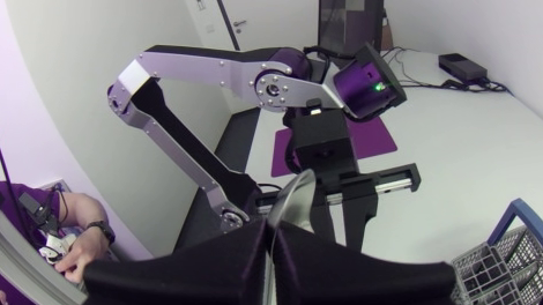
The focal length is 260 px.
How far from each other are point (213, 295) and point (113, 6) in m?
1.908

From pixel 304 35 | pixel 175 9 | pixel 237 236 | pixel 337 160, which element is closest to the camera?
pixel 237 236

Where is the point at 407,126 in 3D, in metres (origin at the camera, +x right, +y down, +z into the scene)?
(0.403, -0.078, 0.706)

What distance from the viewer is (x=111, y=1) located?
127.8 cm

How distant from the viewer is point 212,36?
2579 mm

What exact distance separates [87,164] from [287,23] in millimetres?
2212

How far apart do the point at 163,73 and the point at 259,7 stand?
243.7 cm

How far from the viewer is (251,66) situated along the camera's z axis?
28.7 cm

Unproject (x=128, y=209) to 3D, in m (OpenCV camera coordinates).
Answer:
(-0.785, 0.312, 1.271)

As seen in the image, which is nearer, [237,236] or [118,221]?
[237,236]

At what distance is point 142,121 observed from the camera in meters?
0.381

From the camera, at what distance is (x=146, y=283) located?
35 mm

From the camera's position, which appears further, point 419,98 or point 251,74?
point 419,98

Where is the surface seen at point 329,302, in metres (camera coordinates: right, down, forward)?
(0.010, 0.025, 0.038)

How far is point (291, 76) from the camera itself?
272mm

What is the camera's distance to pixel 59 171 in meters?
1.033

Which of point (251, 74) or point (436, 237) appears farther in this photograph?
point (436, 237)

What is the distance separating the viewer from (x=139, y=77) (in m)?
0.351

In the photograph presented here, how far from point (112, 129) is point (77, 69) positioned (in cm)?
39.5

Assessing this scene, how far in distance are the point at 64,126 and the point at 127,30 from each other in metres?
0.869

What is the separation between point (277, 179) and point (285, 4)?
2257 millimetres

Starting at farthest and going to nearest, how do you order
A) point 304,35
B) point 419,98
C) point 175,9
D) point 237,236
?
point 304,35
point 175,9
point 419,98
point 237,236

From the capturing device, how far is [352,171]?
0.708 feet
